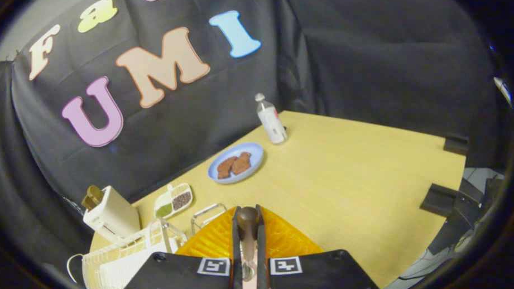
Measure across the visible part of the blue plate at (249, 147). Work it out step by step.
Actual size ≈ 21.2 cm
Edges: (209, 177), (263, 150)
Size in pixels = sqrt((263 - 209)^2 + (177 - 150)^2) = 60 px
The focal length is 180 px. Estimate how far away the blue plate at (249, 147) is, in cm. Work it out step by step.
Distance = focal length * actual size / size in pixels = 180 * 21.2 / 60 = 63.6 cm
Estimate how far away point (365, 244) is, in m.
0.199
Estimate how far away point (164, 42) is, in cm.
70.1
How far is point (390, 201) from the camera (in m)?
0.241
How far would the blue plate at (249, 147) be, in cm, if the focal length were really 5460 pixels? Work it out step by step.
Distance = focal length * actual size / size in pixels = 5460 * 21.2 / 60 = 1929.2 cm
